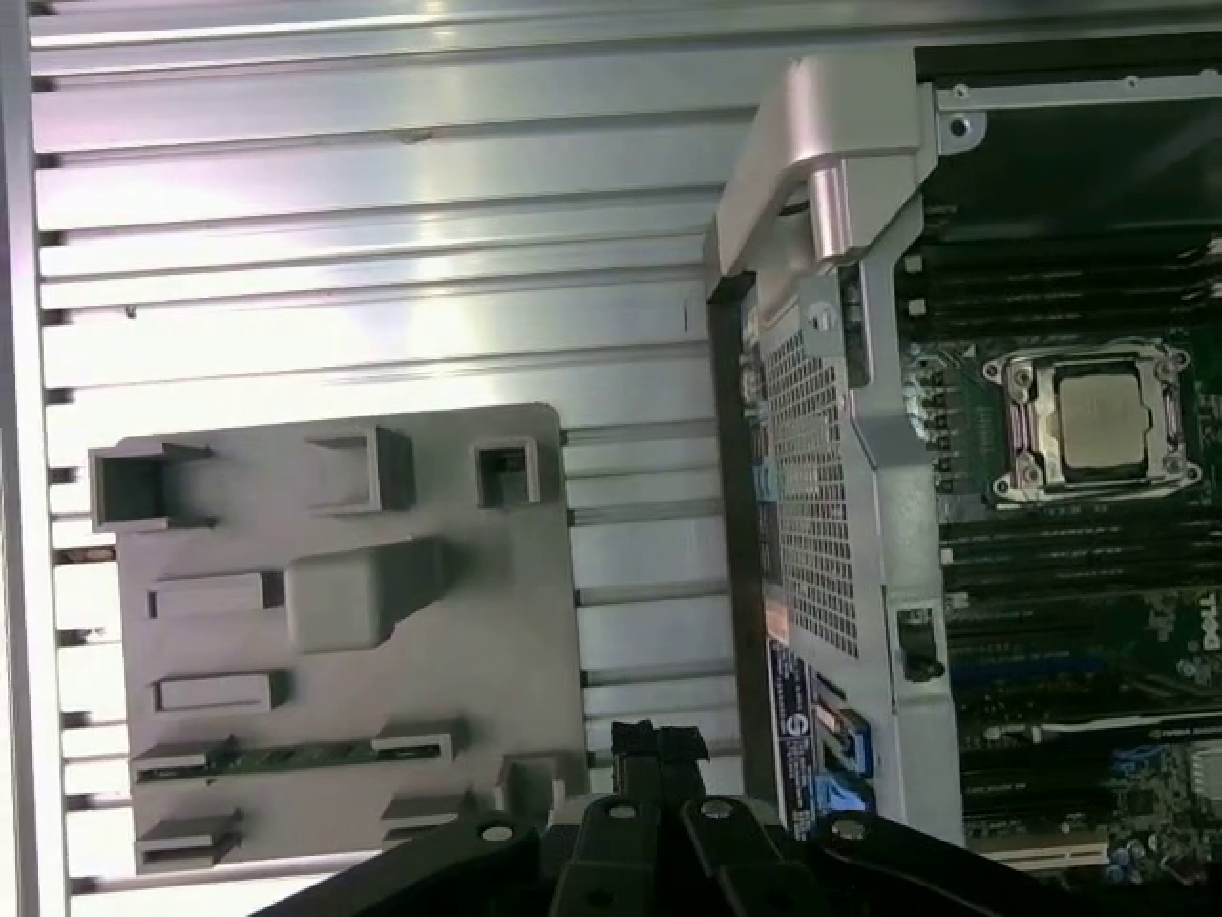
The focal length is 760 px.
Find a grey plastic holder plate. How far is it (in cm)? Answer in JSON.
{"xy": [468, 686], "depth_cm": 36.4}
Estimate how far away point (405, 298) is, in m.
0.378
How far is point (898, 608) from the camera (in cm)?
20.7
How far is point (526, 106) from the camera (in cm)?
38.3
